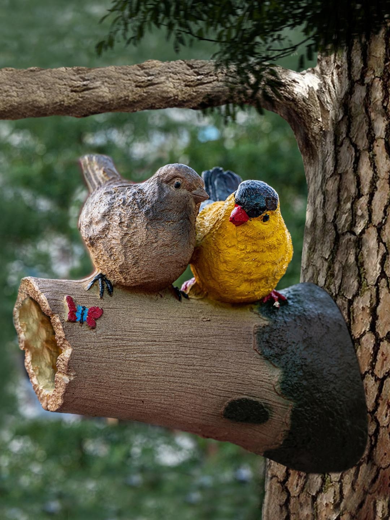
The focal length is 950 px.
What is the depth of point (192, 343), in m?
0.65
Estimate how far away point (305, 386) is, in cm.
67.0
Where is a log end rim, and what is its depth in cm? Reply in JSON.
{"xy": [41, 345], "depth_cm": 65.6}
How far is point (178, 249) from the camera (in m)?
0.64
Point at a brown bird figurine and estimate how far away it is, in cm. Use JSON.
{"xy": [140, 224], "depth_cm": 63.3}
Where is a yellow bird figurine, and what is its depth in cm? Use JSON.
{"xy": [238, 241], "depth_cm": 65.6}
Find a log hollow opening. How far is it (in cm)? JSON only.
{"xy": [39, 343], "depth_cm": 65.4}
